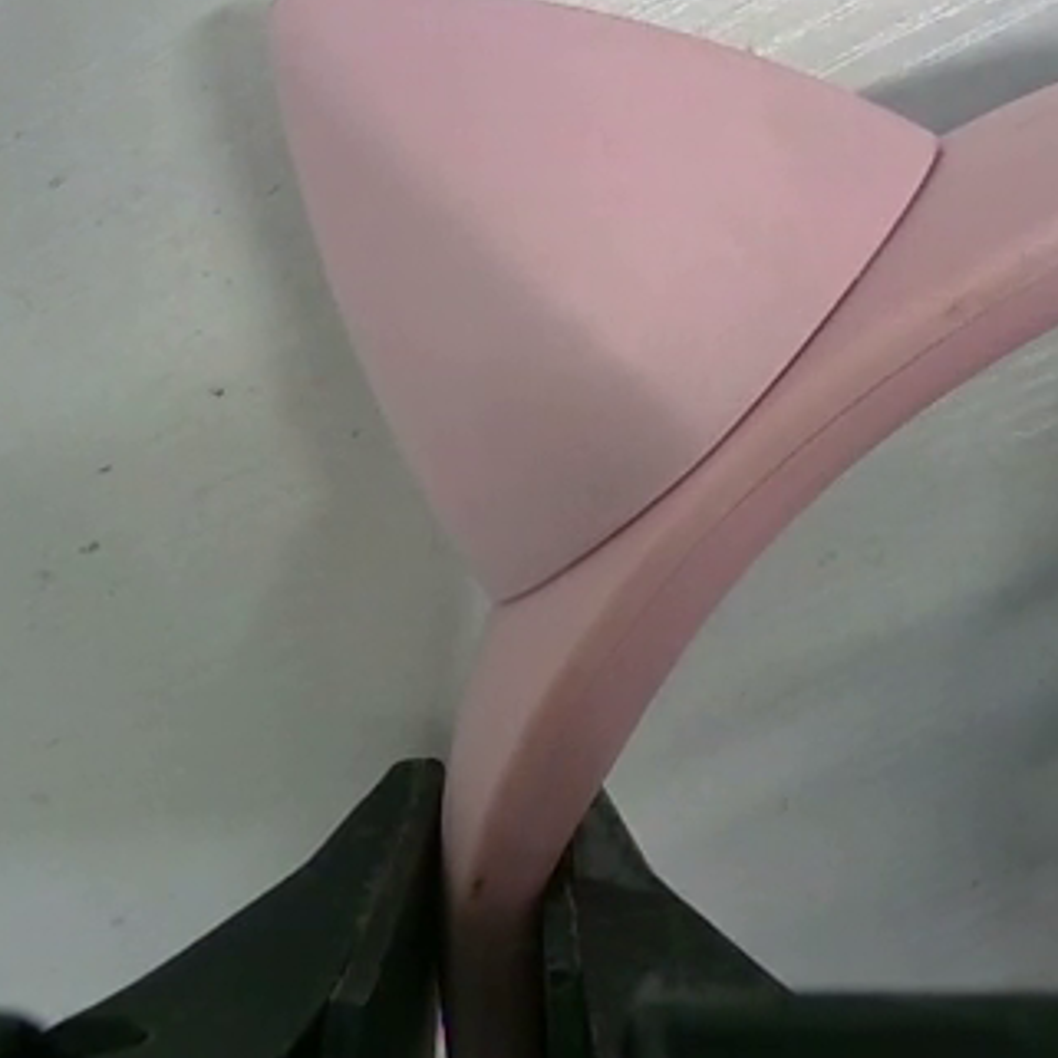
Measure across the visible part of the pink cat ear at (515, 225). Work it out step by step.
True span ≈ 4.0 cm
Endpoints: (348, 327), (779, 66)
Span in pixels = √((779 − 348)² + (327 − 66)²) = 504 px
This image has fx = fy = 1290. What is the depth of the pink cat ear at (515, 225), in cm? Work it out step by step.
Depth = focal length × true span / span in pixels = 1290 × 4.0 / 504 = 10.2 cm
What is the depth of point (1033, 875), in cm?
18.2
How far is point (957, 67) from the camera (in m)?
0.12
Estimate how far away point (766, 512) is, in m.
0.10
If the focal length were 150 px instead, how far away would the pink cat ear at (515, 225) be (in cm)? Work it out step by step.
Depth = focal length × true span / span in pixels = 150 × 4.0 / 504 = 1.2 cm
